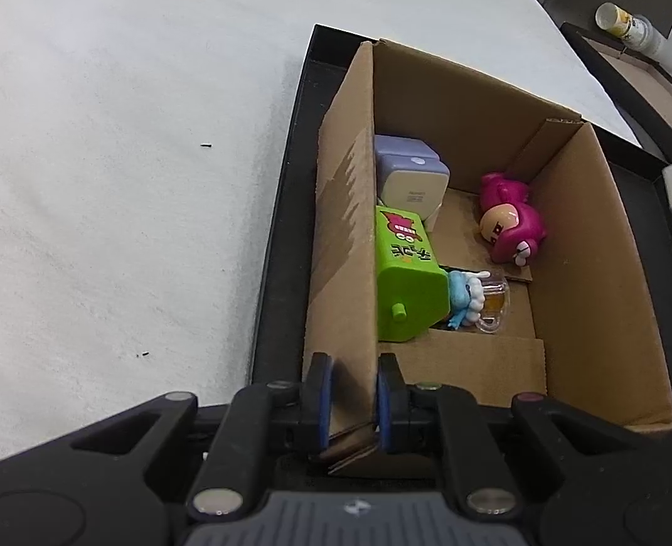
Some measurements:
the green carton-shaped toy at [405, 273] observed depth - 208 mm
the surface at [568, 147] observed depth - 273 mm
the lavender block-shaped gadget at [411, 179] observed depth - 251 mm
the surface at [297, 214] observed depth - 273 mm
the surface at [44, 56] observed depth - 290 mm
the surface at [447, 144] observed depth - 286 mm
